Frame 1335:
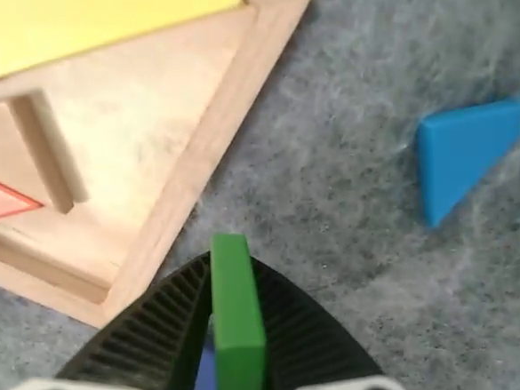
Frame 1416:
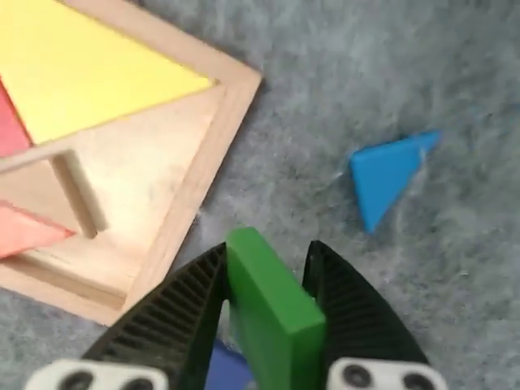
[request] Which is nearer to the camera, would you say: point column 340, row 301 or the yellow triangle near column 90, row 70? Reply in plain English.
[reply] Of the yellow triangle near column 90, row 70 and point column 340, row 301, the one nearer the lens is point column 340, row 301.
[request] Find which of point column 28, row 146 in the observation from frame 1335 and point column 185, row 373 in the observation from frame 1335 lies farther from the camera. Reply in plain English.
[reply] Between point column 28, row 146 in the observation from frame 1335 and point column 185, row 373 in the observation from frame 1335, the more distant from the lens is point column 28, row 146 in the observation from frame 1335.
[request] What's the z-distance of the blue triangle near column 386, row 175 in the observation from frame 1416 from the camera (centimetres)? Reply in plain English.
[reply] The camera is separated from the blue triangle near column 386, row 175 in the observation from frame 1416 by 14.9 centimetres.
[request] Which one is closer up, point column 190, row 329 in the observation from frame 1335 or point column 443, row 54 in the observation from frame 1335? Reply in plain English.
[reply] Looking at point column 190, row 329 in the observation from frame 1335 and point column 443, row 54 in the observation from frame 1335, what sits nearer the lens is point column 190, row 329 in the observation from frame 1335.
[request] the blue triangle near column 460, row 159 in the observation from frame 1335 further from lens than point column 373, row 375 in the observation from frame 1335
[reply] Yes.
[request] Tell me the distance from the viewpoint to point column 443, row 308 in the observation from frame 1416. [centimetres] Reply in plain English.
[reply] By my estimate, point column 443, row 308 in the observation from frame 1416 is 17.7 centimetres from the camera.
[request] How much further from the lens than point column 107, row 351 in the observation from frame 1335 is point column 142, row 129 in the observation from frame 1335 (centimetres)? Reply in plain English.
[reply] Along the viewing axis, point column 142, row 129 in the observation from frame 1335 lies beyond point column 107, row 351 in the observation from frame 1335 by 3.4 centimetres.
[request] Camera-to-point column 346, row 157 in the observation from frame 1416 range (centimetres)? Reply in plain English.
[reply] From where the picture was taken, point column 346, row 157 in the observation from frame 1416 is about 15.4 centimetres away.
